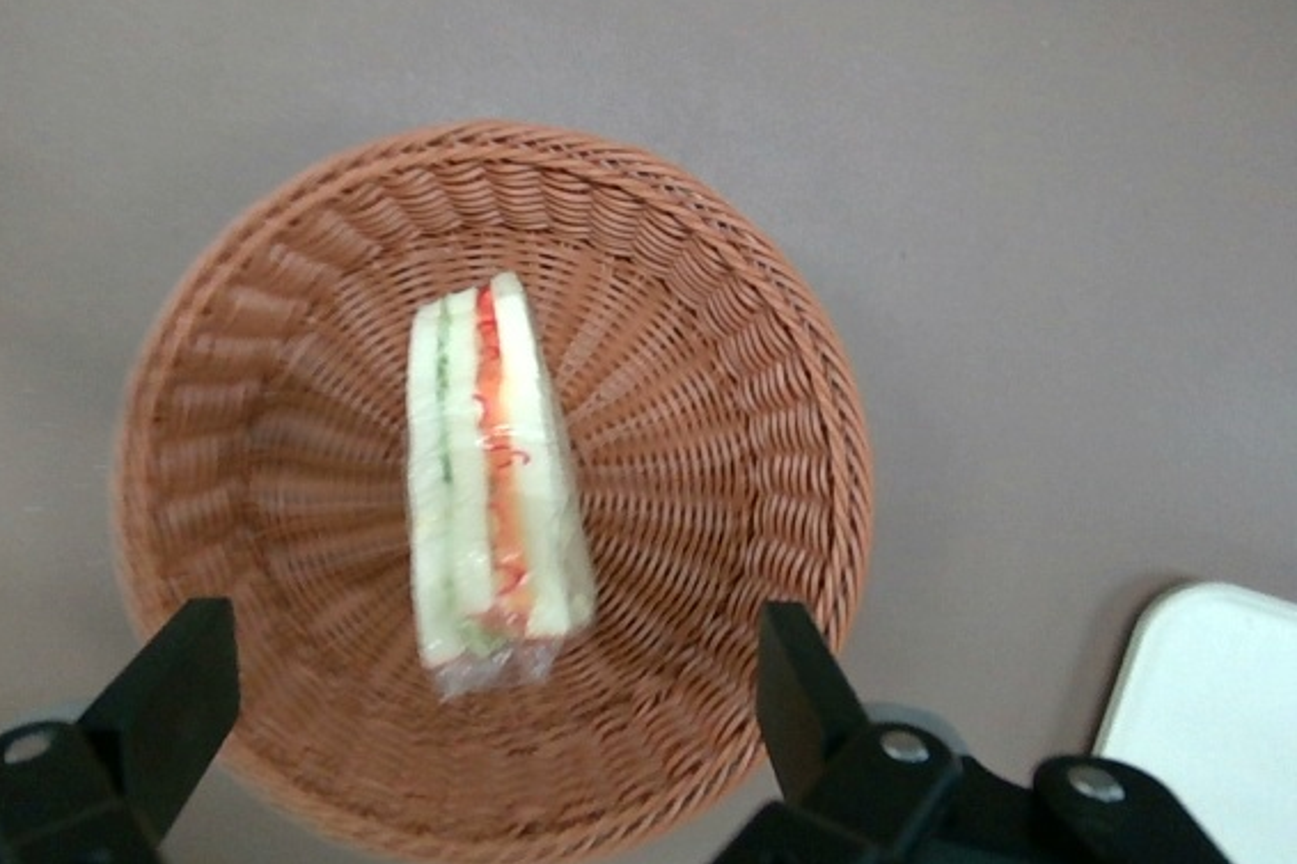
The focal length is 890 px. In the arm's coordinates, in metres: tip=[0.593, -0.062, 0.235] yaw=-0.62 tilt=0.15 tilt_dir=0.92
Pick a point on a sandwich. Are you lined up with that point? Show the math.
Sandwich: at (496, 480)
Where the gripper would land: (529, 482)
Gap right in the image ~ -0.011 m
Gap up in the image ~ 0.000 m
Image right, in the arm's axes = (cos(yaw), sin(yaw)) = (cos(-0.62), sin(-0.62)) = (0.814, -0.581)
Image up, in the arm's axes = (-sin(yaw), cos(yaw)) = (0.581, 0.814)
Move = gap right * image right + gap up * image up = -0.011 * (0.814, -0.581) + 0.000 * (0.581, 0.814) = (-0.009, 0.006) m
Goal = tip + move = (0.593, -0.062) + (-0.009, 0.006) = (0.584, -0.056) m
Length of the move = sqrt((-0.009)**2 + 0.006**2) = 0.011 m
Lined up (within 0.02 m)? 0.011 < 0.02, so yes
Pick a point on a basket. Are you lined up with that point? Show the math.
Basket: at (748, 365)
Where the gripper would land: (529, 482)
Gap right in the image ~ 0.088 m
Gap up in the image ~ 0.033 m
Image right, in the arm's axes = (cos(yaw), sin(yaw)) = (cos(-0.62), sin(-0.62)) = (0.814, -0.581)
Image up, in the arm's axes = (-sin(yaw), cos(yaw)) = (0.581, 0.814)
Move = gap right * image right + gap up * image up = 0.088 * (0.814, -0.581) + 0.033 * (0.581, 0.814) = (0.091, -0.024) m
Goal = tip + move = (0.593, -0.062) + (0.091, -0.024) = (0.684, -0.086) m
Length of the move = sqrt(0.091**2 + (-0.024)**2) = 0.094 m
Lined up (within 0.02 m)? 0.094 >= 0.02, so no
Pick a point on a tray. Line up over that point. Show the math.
Tray: at (1217, 709)
Where the gripper would land: (529, 482)
Gap right in the image ~ 0.308 m
Gap up in the image ~ -0.127 m
Image right, in the arm's axes = (cos(yaw), sin(yaw)) = (cos(-0.62), sin(-0.62)) = (0.814, -0.581)
Image up, in the arm's axes = (-sin(yaw), cos(yaw)) = (0.581, 0.814)
Move = gap right * image right + gap up * image up = 0.308 * (0.814, -0.581) + (-0.127) * (0.581, 0.814) = (0.177, -0.282) m
Goal = tip + move = (0.593, -0.062) + (0.177, -0.282) = (0.770, -0.344) m
Length of the move = sqrt(0.177**2 + (-0.282)**2) = 0.333 m
Lined up before the move (within 0.02 m)? 0.333 >= 0.02, so no
